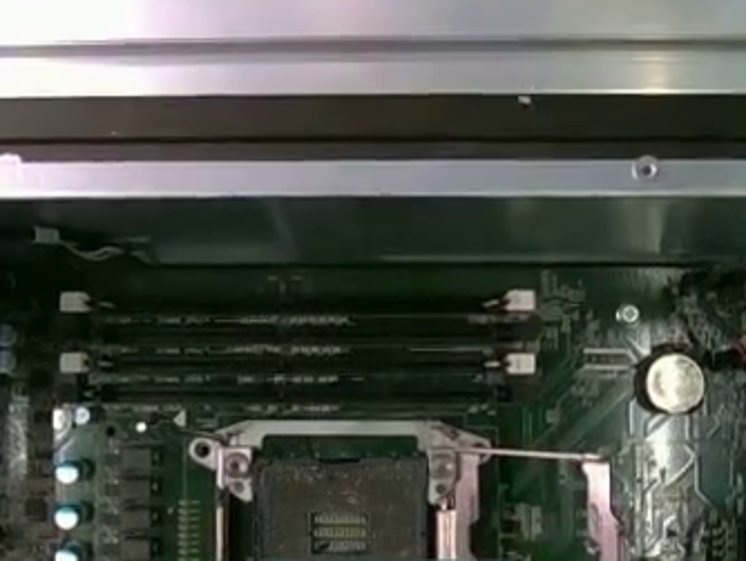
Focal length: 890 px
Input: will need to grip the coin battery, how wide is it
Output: 2.4 cm
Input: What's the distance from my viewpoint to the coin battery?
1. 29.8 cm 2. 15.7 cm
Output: 1
